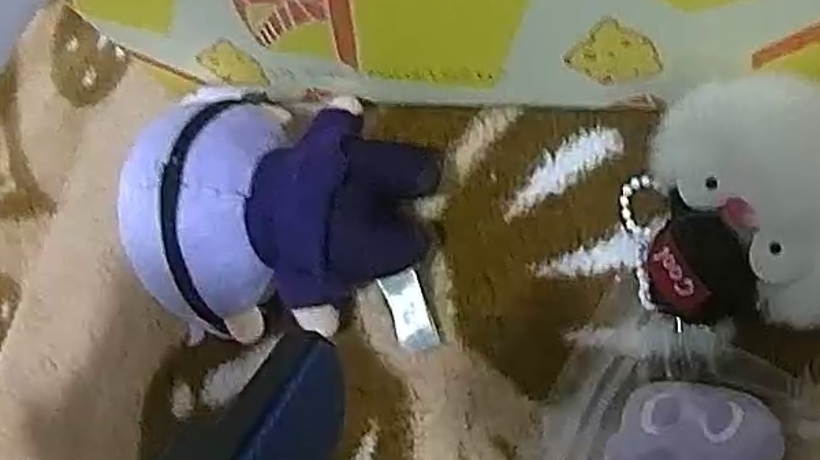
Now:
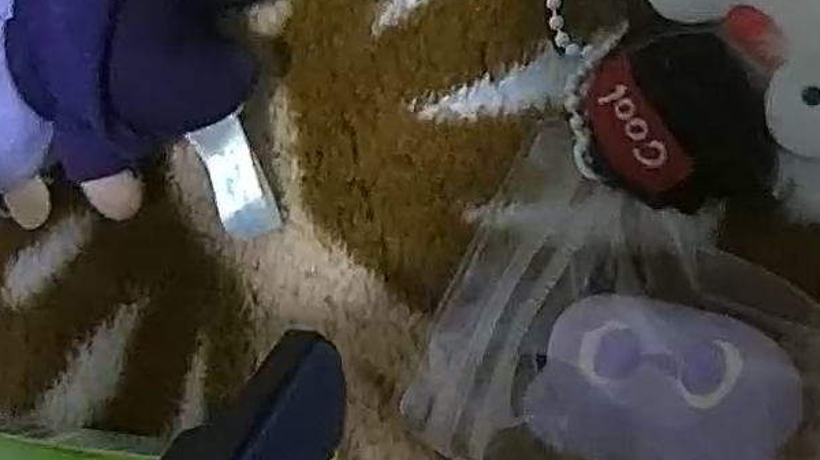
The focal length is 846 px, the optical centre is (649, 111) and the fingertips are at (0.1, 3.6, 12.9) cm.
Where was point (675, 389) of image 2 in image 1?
[701, 431]
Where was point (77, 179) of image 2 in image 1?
[290, 308]
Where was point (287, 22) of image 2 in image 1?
[444, 210]
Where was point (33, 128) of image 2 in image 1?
[259, 272]
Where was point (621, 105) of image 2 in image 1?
[666, 259]
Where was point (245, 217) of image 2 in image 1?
[416, 339]
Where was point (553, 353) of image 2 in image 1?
[624, 419]
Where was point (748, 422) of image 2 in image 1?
[747, 451]
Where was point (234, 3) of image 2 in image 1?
[407, 196]
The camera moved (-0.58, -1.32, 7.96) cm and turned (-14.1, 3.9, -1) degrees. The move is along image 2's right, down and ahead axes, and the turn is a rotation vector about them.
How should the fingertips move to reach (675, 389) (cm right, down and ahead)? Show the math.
Same point in image 1: (701, 431)
Lens distortion: large, but it has little effect on this depth
With the camera's turn undone = (701, 431) rotated by (14.1, -3.9, 1) degrees = (638, 209)
Parallax in y = 209 - 389 = -180 px
Pixels from centre = 209 - 111 = 98 px
Depth = (focal length * move down - pixels from centre * move ahead) / parallax = (846 * (-1.32) - 98 * 7.96) / (-180) = (-1116.72 - 780.08) / (-180) = -1896.8 / (-180) = 10.5 cm
Right of the camera = (x - centre x) * depth / focal length = (675 - 649) * 10.5 / 846 = 0.3 cm
Down from the camera = (y - centre y) * depth / focal length = (389 - 111) * 10.5 / 846 = 3.5 cm
From the fingertips = (right, down, depth) - fingertips = (0.3, 3.5, 10.5) - (0.1, 3.6, 12.9) = (0.2, -0.1, -2.4) cm
Between the fingers? yes
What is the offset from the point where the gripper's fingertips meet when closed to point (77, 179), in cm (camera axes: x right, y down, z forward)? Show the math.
Same point in image 1: (290, 308)
Lens distortion: too large to triangulate
Depth by eye: about 13.2 cm
Right of the camera: about -10.8 cm
Down from the camera: about 1.3 cm
From the fingertips = (right, down, depth) - fingertips = (-10.8, 1.3, 13.2) - (0.1, 3.6, 12.9) = (-10.9, -2.3, 0.3) cm
Between the fingers? no
